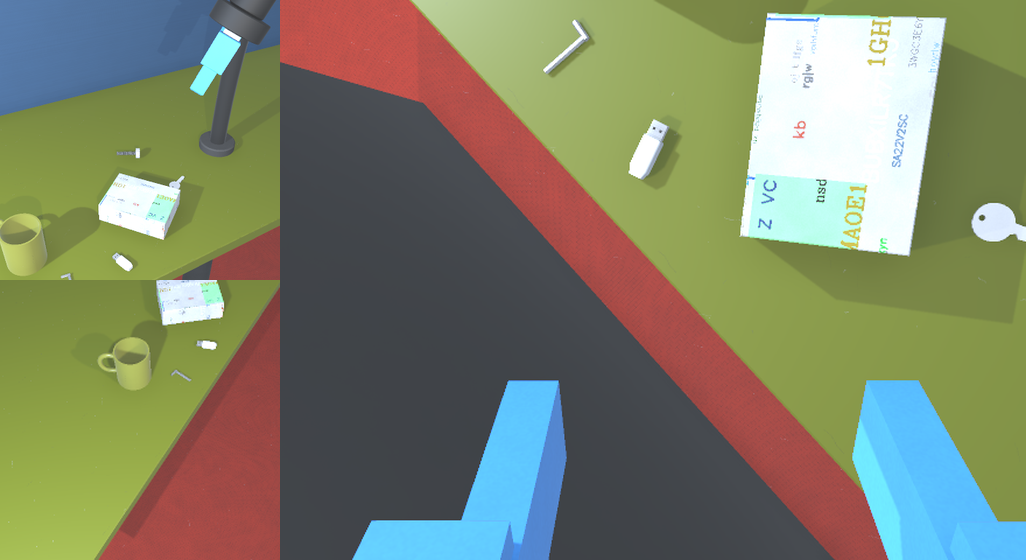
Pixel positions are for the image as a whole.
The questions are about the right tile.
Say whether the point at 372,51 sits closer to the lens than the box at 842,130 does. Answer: no
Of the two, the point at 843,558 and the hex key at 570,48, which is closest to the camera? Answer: the hex key at 570,48
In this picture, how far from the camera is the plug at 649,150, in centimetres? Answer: 46.1 cm
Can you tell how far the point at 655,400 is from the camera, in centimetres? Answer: 123.0 cm
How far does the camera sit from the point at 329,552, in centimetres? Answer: 52.7 cm
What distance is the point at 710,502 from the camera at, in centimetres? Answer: 108.9 cm
